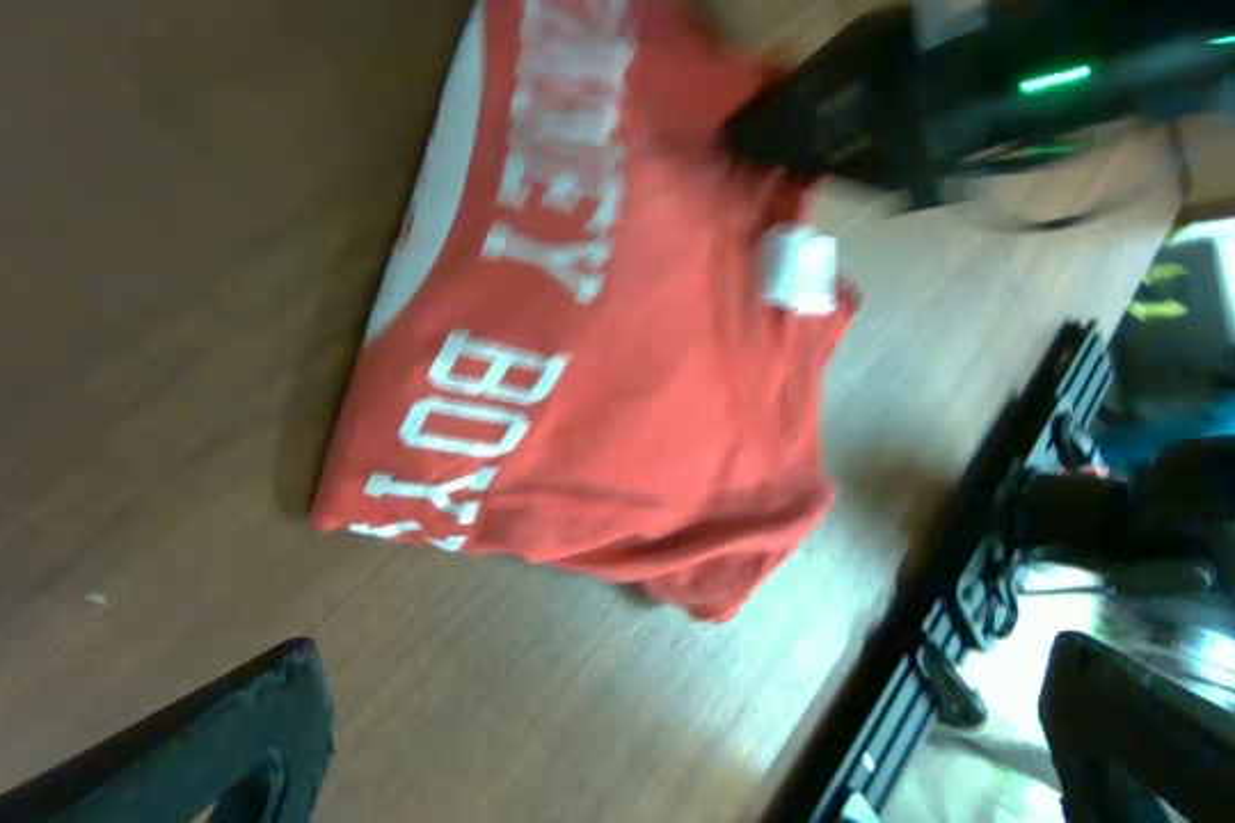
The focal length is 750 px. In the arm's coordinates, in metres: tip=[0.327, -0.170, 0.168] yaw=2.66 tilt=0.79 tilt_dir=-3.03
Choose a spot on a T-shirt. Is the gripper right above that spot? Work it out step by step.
T-shirt: at (579, 433)
Going straight down, the gripper lands at: (322, 498)
Offset right in the image ≈ 0.082 m
Offset up in the image ≈ 0.018 m
Image right, in the arm's axes = (cos(yaw), sin(yaw)) = (cos(2.66), sin(2.66)) = (-0.886, 0.463)
Image up, in the arm's axes = (-sin(yaw), cos(yaw)) = (-0.463, -0.886)
Move = offset right × image right + offset up × image up = 0.082 × (-0.886, 0.463) + 0.018 × (-0.463, -0.886) = (-0.081, 0.022) m
Goal = tip + move = (0.327, -0.170) + (-0.081, 0.022) = (0.246, -0.148) m
Length of the move = √((-0.081)² + 0.022²) = 0.084 m
Lined up (within 0.02 m)? 0.084 ≥ 0.02, so no
